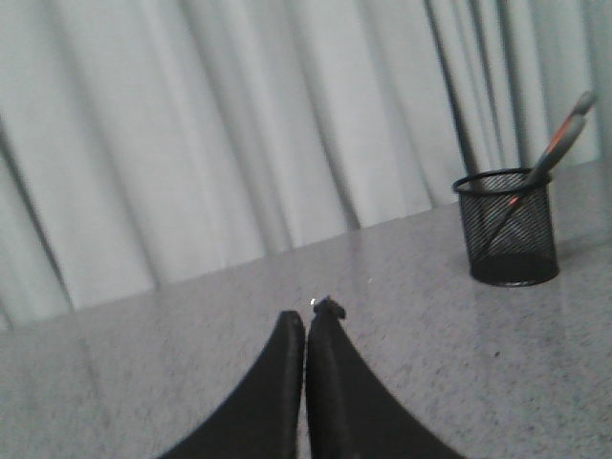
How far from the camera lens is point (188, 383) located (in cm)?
38.7

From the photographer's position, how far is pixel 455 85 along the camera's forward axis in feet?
2.539

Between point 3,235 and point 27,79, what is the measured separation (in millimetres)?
178

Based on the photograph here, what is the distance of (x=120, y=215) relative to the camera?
0.601 m

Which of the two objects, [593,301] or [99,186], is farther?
[99,186]

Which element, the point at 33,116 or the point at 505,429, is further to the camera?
the point at 33,116

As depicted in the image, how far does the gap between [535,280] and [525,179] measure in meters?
0.096

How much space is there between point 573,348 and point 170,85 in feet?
1.633

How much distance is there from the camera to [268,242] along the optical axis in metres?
0.686

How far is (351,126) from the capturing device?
689mm

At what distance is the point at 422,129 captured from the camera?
0.774 meters

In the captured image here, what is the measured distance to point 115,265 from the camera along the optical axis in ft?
1.962

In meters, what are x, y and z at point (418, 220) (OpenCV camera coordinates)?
(0.165, 0.014, 0.698)

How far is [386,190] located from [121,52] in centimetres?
40.8

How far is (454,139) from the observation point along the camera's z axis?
2.596 feet

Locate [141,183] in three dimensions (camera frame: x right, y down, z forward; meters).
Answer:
(-0.218, -0.036, 0.622)

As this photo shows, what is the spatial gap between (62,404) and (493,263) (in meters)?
0.400

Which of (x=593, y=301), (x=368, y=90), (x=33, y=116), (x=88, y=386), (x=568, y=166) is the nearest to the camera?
(x=593, y=301)

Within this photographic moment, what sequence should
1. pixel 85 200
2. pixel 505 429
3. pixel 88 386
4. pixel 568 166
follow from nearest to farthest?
1. pixel 505 429
2. pixel 88 386
3. pixel 85 200
4. pixel 568 166

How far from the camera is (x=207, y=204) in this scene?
2.022 feet

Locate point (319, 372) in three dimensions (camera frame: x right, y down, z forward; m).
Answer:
(0.002, 0.030, 0.086)

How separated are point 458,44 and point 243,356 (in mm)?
593

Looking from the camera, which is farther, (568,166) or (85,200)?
(568,166)
